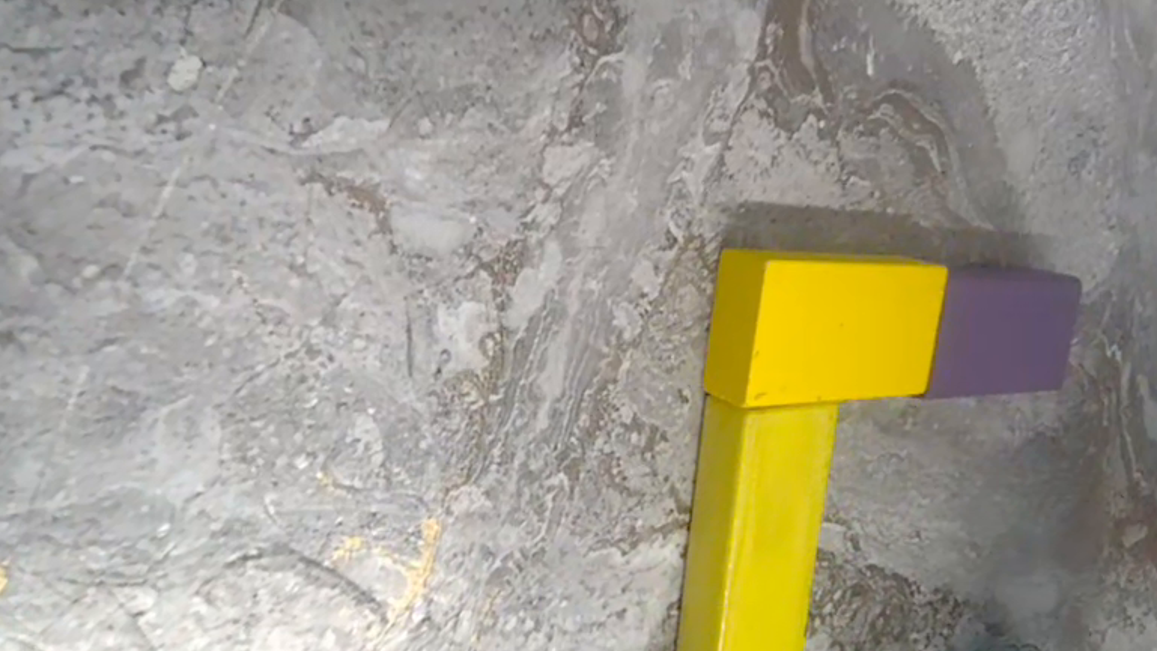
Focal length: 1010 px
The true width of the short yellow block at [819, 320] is 3.0 cm.
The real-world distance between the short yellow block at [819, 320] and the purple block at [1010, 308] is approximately 6.9 cm.
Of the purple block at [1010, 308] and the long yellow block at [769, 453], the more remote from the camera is the purple block.
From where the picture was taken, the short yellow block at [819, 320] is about 21.7 cm away.
